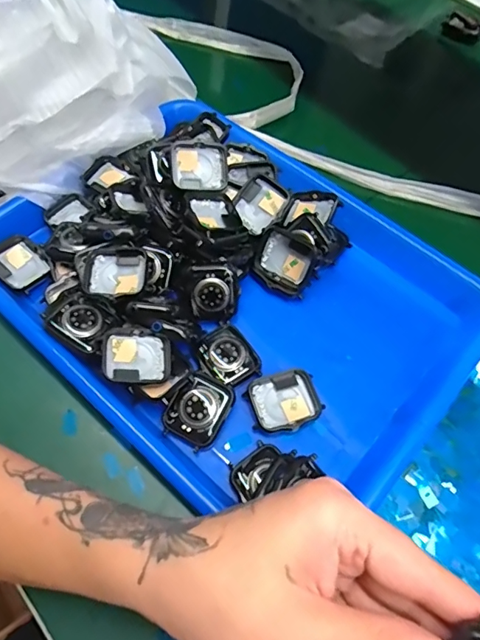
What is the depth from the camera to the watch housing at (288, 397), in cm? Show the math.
Edges: (253, 413), (316, 392)
True span parallel to the image plane ~ 4.4 cm
Apparent span = sqrt((316 - 253)**2 + (413 - 392)**2) = 66 px
Focal length ~ 480 px
Depth = focal length * true span / apparent span = 480 * 4.4 / 66 = 32.0 cm
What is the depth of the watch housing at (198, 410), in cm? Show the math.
Edges: (214, 379), (181, 439)
True span parallel to the image plane ~ 4.3 cm
Apparent span = sqrt((214 - 181)**2 + (439 - 379)**2) = 68 px
Depth = focal length * true span / apparent span = 480 * 4.3 / 68 = 30.4 cm
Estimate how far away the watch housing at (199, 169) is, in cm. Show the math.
Edges: (170, 166), (228, 166)
True span parallel to the image plane ~ 4.4 cm
Apparent span = 228 - 170 = 58 px
Depth = focal length * true span / apparent span = 480 * 4.4 / 58 = 36.4 cm
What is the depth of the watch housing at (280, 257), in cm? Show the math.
Edges: (296, 235), (272, 290)
True span parallel to the image plane ~ 4.5 cm
Apparent span = sqrt((296 - 272)**2 + (290 - 235)**2) = 60 px
Depth = focal length * true span / apparent span = 480 * 4.5 / 60 = 36.0 cm
